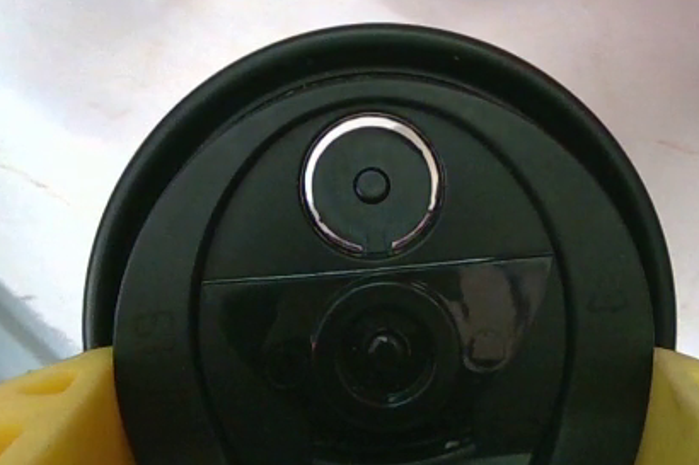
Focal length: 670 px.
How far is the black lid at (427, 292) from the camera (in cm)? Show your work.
Physical span ≈ 8.2 cm
Edges: (87, 292), (672, 292)
Span in the image = 672 − 87 = 585 px
Distance from the camera = focal length × physical span ÷ span in the image = 670 × 8.2 ÷ 585 = 9.4 cm
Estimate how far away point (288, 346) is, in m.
0.09
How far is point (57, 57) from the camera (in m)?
0.34
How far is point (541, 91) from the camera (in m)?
0.10
